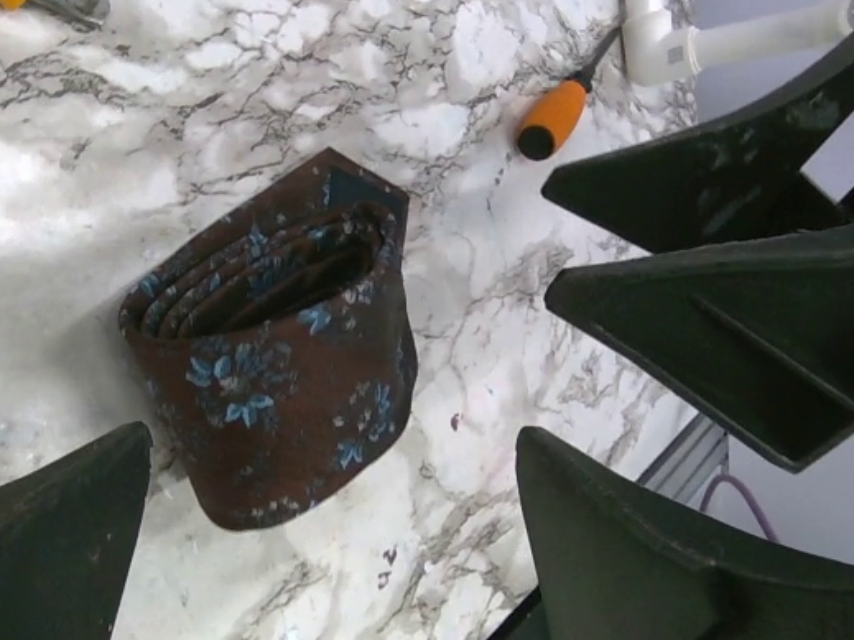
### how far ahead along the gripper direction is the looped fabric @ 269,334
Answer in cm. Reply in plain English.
To be level with the looped fabric @ 269,334, the gripper must still advance 3.3 centimetres.

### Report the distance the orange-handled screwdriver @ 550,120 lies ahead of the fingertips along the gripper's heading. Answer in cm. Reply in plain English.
Projected onto the approach axis, the distance from the fingertips to the orange-handled screwdriver @ 550,120 comes to 25.7 centimetres.

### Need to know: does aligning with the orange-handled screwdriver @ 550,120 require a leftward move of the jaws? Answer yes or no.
no

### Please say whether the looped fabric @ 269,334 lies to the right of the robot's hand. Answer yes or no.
no

